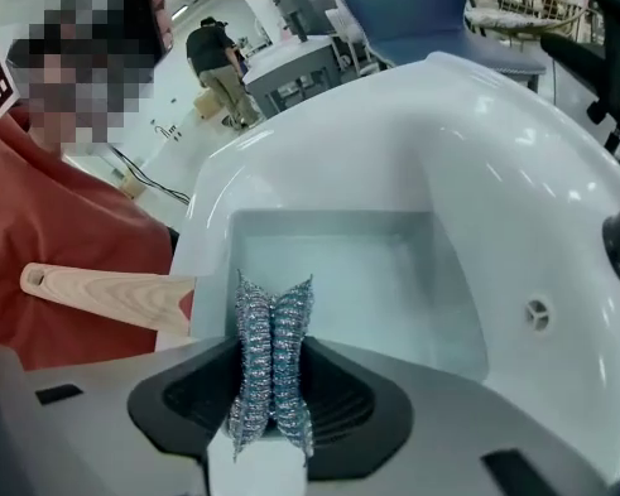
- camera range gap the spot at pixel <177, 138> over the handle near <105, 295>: 241.8 cm
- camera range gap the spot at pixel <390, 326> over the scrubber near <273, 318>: 4.1 cm
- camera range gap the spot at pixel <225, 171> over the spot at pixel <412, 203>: 5.0 cm
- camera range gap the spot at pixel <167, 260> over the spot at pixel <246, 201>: 3.0 cm
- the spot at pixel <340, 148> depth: 18.1 cm
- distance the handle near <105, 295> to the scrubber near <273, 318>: 11.5 cm
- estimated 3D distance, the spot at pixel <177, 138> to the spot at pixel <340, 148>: 369.2 cm
